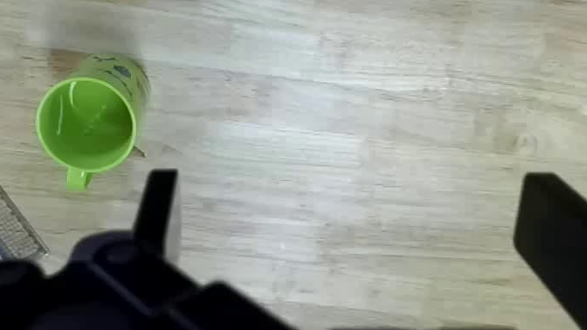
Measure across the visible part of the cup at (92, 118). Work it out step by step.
Real size ≈ 11.3 cm
Edge pixels: (51, 156), (144, 73)
Apparent size = sqrt((144 - 51)^2 + (156 - 73)^2) = 125 px
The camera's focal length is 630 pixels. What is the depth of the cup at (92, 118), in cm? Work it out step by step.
Depth = focal length * real size / apparent size = 630 * 11.3 / 125 = 57.0 cm
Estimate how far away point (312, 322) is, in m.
0.715
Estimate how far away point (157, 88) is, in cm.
62.2
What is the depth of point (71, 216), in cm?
67.0
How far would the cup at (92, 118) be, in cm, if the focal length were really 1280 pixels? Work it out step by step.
Depth = focal length * real size / apparent size = 1280 * 11.3 / 125 = 115.7 cm
